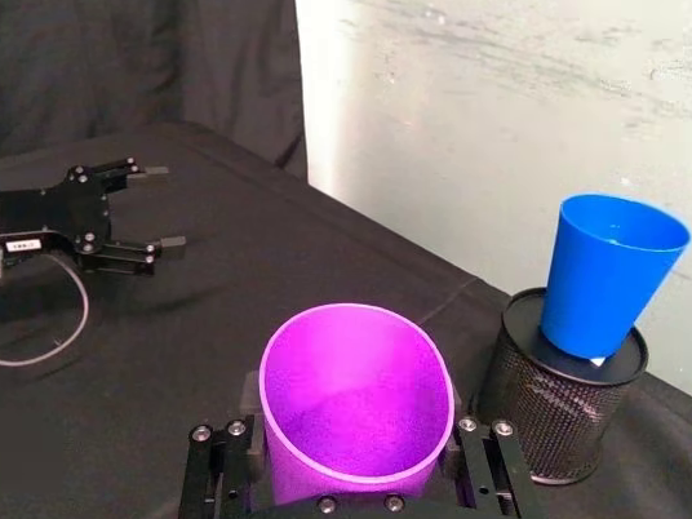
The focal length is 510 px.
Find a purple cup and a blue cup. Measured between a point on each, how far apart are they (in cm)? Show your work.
Purple cup: at (355, 385), depth ≈ 17.1 cm
Blue cup: at (582, 302), depth ≈ 27.6 cm
Gap in the image plane ≈ 13.4 cm
Depth gap = 27.6 − 17.1 = 10.5 cm
Total distance = √(gap in the image plane² + depth gap²) = √(13.4² + 10.5²) = 17.0 cm
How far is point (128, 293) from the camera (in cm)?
47.9
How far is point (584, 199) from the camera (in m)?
0.30
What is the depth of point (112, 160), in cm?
72.5
